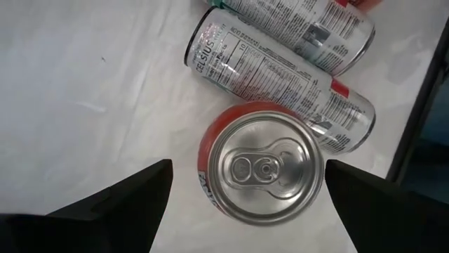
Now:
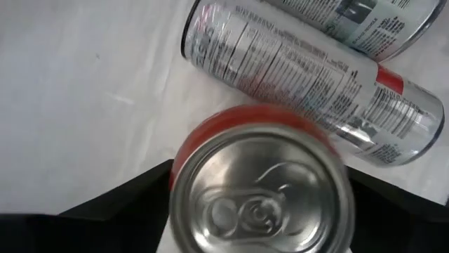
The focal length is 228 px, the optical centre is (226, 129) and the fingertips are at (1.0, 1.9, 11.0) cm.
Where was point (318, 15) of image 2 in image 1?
[290, 39]
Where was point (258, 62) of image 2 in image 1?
[246, 69]
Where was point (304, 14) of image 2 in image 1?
[279, 37]
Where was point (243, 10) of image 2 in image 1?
[236, 30]
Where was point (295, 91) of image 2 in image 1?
[273, 93]
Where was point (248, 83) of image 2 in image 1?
[237, 86]
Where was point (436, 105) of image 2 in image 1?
[369, 107]
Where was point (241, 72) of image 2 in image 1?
[233, 77]
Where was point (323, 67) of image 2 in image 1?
[294, 75]
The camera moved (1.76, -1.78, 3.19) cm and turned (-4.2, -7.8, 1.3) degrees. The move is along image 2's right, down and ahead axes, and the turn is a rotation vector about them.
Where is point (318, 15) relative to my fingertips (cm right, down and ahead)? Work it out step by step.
Same point in image 1: (290, 39)
Lens distortion: small
Without the rotation = (290, 39) rotated by (4.2, 7.8, -1.3) degrees = (325, 12)
Disparity in x = 325 - 318 = 7 px, too small to triangulate
Depth by eye ≈ 12.3 cm
Right of the camera = (x - centre x) · depth / focal length = (318 - 226) · 12.3 / 228 = 5.0 cm
Down from the camera = (y - centre y) · depth / focal length = (15 - 129) · 12.3 / 228 = -6.2 cm
Offset = (right, down, depth) - fingertips = (5.0, -6.2, 12.3) - (1.0, 1.9, 11.0) = (4.0, -8.1, 1.3) cm
Between the fingers? no
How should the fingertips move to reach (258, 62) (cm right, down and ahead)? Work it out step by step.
Same point in image 1: (246, 69)
Lens distortion: small
Without the rotation = (246, 69) rotated by (4.2, 7.8, -1.3) degrees = (277, 48)
Disparity in x = 277 - 258 = 19 px
Pixels from centre = 277 - 226 = 51 px
Depth = (focal length · move right - pixels from centre · move ahead) / disparity = (228 · 1.76 - 51 · 3.19) / 19 = (401.28 - 162.69) / 19 = 238.59 / 19 = 12.6 cm
Right of the camera = (x - centre x) · depth / focal length = (258 - 226) · 12.6 / 228 = 1.8 cm
Down from the camera = (y - centre y) · depth / focal length = (62 - 129) · 12.6 / 228 = -3.7 cm
Offset = (right, down, depth) - fingertips = (1.8, -3.7, 12.6) - (1.0, 1.9, 11.0) = (0.8, -5.6, 1.6) cm
Between the fingers? no
